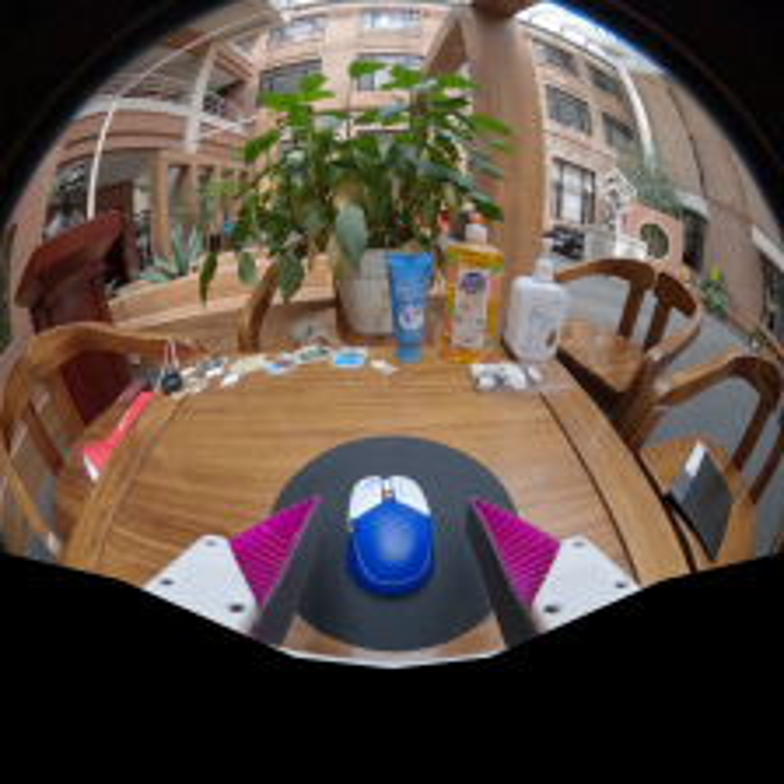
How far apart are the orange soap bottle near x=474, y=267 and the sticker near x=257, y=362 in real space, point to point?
Roughly 0.362 m.

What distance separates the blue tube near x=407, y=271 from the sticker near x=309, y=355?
About 0.208 m, straight-line.

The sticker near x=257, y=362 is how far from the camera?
It's roughly 0.467 m from the lens.

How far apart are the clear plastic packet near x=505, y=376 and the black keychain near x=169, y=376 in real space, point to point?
Approximately 0.520 m.

